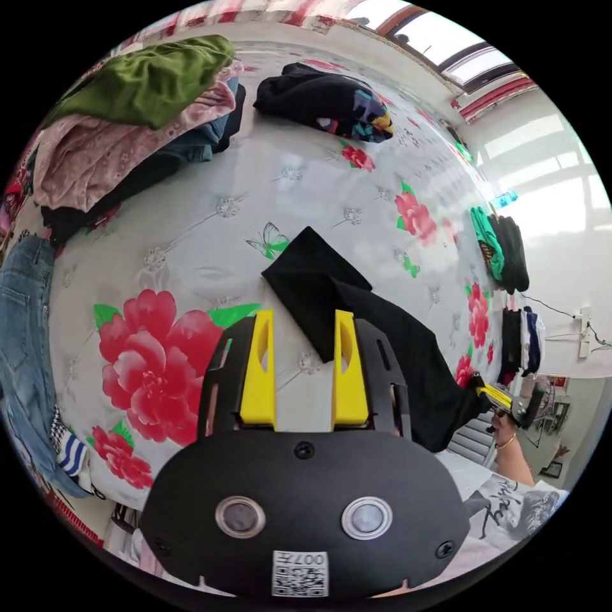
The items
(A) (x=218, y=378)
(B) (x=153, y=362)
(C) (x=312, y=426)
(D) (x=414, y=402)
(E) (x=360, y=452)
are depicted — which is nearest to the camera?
(E) (x=360, y=452)

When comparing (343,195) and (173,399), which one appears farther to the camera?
(343,195)

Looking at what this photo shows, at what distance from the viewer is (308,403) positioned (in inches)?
8.18

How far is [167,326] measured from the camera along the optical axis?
6.48 inches

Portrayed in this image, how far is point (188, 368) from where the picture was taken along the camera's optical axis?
0.168 meters

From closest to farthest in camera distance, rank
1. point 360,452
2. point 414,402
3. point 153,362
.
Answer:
point 360,452
point 153,362
point 414,402

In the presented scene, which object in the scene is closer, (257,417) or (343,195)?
(257,417)

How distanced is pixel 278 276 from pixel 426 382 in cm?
32.4

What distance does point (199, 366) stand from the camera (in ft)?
0.568

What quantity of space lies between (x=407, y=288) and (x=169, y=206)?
38.4 cm

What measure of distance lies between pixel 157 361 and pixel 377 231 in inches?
14.34

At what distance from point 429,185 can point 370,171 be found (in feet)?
0.815

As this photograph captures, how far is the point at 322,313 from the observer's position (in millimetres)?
215

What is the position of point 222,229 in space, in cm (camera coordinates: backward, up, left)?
(-19.2, 10.0, 10.6)

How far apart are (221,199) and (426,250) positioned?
38.2 cm

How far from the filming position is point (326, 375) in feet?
0.716

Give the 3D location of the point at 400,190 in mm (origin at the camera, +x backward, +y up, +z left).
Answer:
(-307, 261, -198)

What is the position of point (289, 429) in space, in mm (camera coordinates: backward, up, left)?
(-199, -151, 25)

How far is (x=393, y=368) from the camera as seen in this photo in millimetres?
79

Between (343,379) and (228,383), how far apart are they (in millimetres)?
51

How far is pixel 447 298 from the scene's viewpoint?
1.075 ft

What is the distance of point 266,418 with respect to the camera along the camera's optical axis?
6.0 centimetres

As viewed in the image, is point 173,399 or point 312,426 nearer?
point 173,399
